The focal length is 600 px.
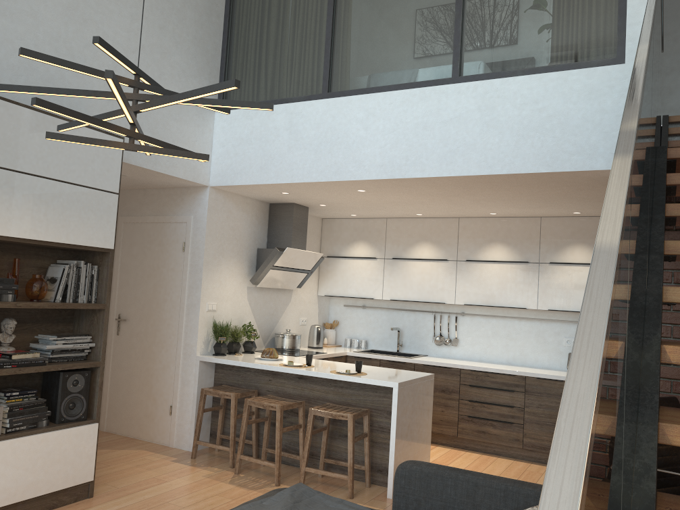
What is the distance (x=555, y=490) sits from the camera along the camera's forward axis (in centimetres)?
40

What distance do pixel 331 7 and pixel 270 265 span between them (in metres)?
2.46

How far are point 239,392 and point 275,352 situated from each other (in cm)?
53

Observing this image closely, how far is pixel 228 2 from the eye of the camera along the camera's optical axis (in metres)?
5.64

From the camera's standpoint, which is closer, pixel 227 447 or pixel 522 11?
pixel 522 11

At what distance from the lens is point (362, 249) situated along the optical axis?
704 cm

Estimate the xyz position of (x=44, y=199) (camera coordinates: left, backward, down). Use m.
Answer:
(1.82, -3.69, -0.34)

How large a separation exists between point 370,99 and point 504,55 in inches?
42.3

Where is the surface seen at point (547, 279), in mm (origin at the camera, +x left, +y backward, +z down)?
(-2093, -6021, 251)

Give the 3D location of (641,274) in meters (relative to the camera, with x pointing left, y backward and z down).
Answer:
(-0.72, -1.44, 0.05)

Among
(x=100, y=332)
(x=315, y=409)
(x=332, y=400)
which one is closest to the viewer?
(x=100, y=332)

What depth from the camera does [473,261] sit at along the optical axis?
640 cm

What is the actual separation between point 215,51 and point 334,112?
57.2 inches

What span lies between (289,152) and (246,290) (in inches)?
63.6

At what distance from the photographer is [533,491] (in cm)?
273

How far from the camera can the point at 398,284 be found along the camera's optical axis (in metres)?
6.79

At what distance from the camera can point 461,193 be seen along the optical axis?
16.7ft

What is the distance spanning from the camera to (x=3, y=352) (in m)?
3.66

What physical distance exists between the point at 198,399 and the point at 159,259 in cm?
138

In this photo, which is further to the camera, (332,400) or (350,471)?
(332,400)

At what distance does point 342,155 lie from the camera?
4.87 meters

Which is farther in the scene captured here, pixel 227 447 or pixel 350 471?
pixel 227 447

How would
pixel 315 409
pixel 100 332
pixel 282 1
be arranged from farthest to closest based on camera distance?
pixel 282 1
pixel 315 409
pixel 100 332
